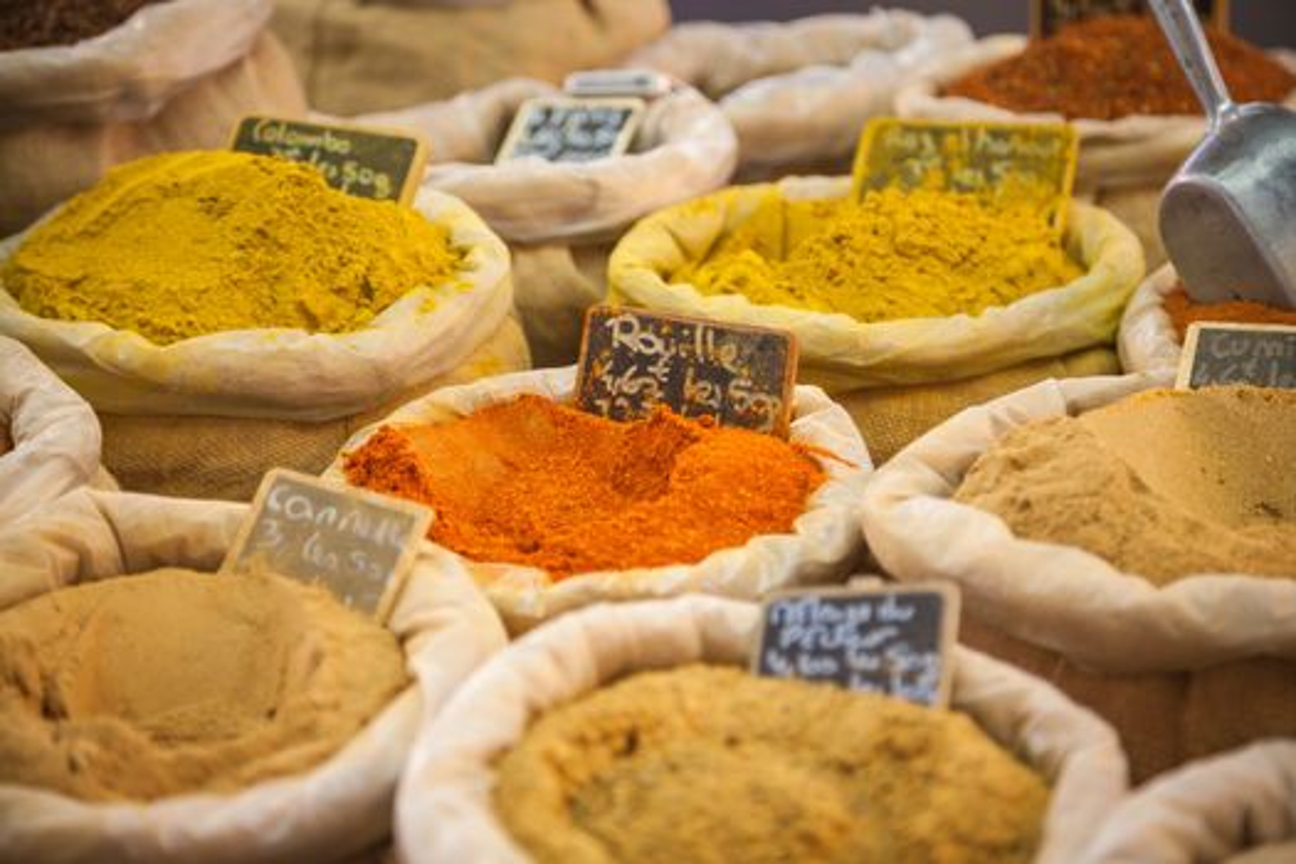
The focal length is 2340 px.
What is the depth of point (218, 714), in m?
1.10
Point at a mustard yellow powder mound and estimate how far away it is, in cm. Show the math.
Location: (884, 255)
Endpoints: (672, 275), (1067, 255)
Apparent span = sqrt((1067 - 672)^2 + (275 - 255)^2) = 396 px
Real span: about 26.5 cm
Distance = focal length * real span / apparent span = 2340 * 26.5 / 396 = 156.6 cm
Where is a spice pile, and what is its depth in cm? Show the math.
Location: (588, 485)
Endpoints: (346, 475), (805, 494)
Apparent span = sqrt((805 - 346)^2 + (494 - 475)^2) = 459 px
Real span: about 26.0 cm
Distance = focal length * real span / apparent span = 2340 * 26.0 / 459 = 132.5 cm
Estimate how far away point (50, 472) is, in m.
1.27
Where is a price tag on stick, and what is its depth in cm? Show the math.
Location: (687, 369)
Endpoints: (581, 356), (793, 383)
Apparent span = sqrt((793 - 581)^2 + (383 - 356)^2) = 214 px
Real span: about 12.7 cm
Distance = focal length * real span / apparent span = 2340 * 12.7 / 214 = 138.9 cm
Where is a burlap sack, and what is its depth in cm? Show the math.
Location: (719, 571)
Endpoints: (329, 477), (857, 527)
Apparent span = sqrt((857 - 329)^2 + (527 - 477)^2) = 530 px
Real span: about 27.8 cm
Distance = focal length * real span / apparent span = 2340 * 27.8 / 530 = 122.7 cm
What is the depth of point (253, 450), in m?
1.43
